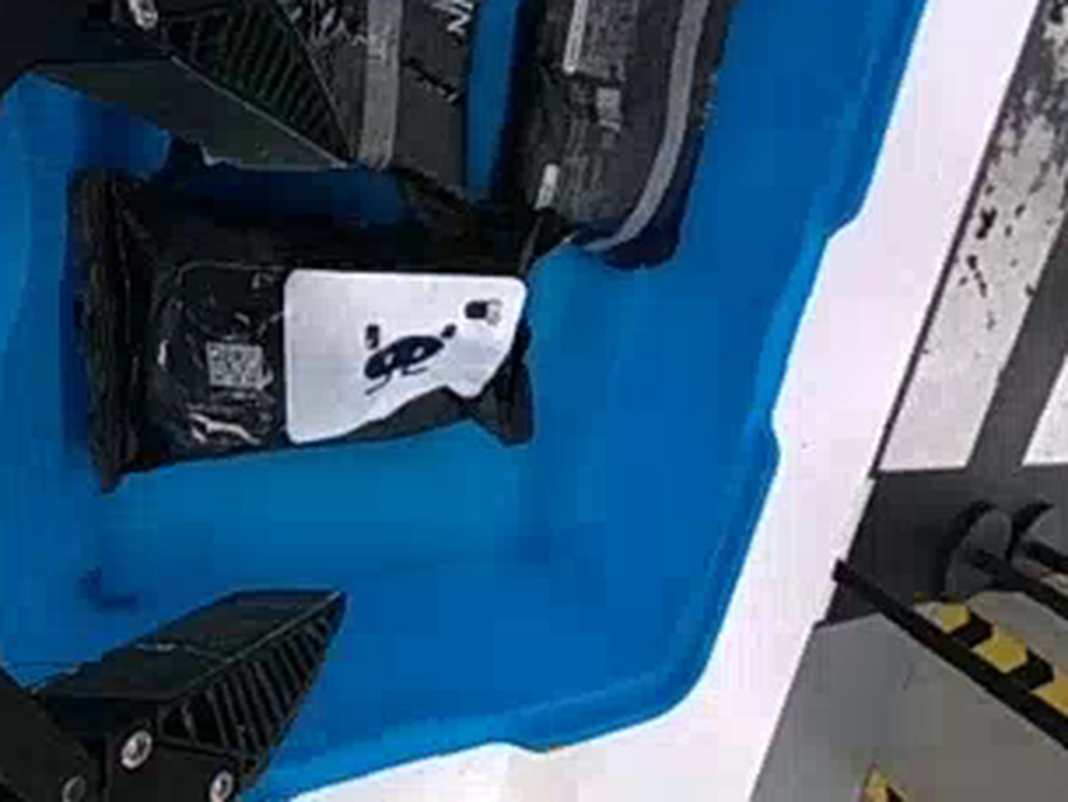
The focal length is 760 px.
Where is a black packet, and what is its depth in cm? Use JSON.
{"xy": [621, 19], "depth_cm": 22.9}
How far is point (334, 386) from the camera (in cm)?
21.1
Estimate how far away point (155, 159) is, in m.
0.203
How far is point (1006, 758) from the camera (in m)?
2.142
